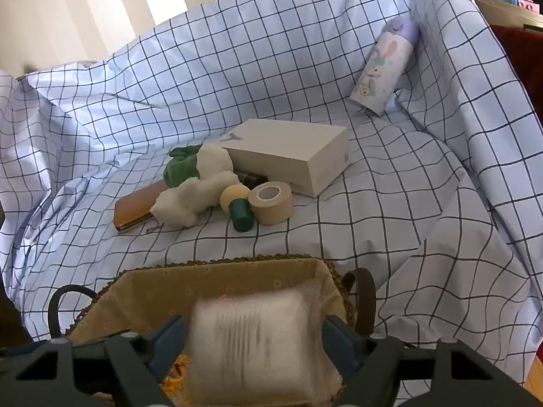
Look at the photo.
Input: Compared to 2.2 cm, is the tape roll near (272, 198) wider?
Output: Yes
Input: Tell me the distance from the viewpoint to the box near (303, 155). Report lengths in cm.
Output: 34.8 cm
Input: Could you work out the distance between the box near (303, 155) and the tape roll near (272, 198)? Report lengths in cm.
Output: 6.1 cm
